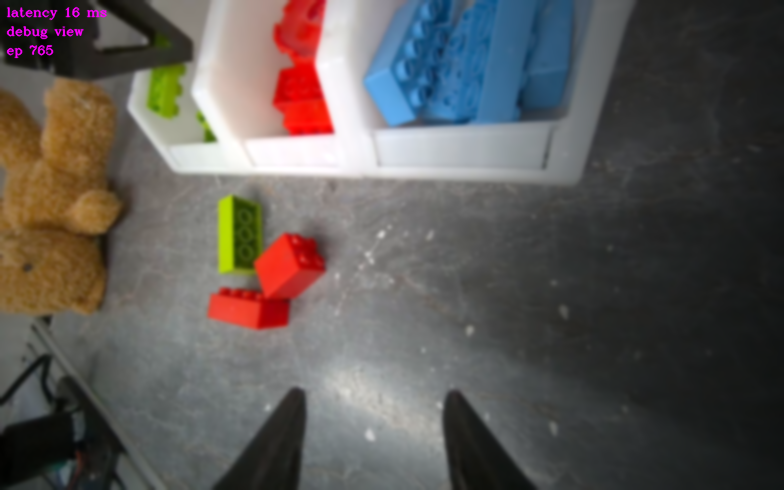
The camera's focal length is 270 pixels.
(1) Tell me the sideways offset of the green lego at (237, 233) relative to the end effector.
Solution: 127 mm to the left
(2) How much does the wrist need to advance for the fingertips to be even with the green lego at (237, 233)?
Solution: 156 mm
